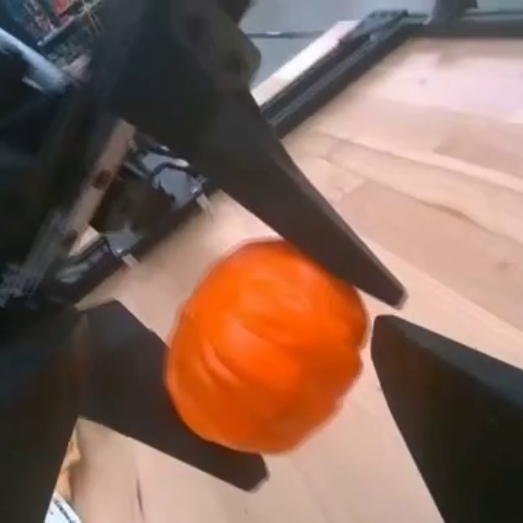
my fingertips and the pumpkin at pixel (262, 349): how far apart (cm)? 0.7
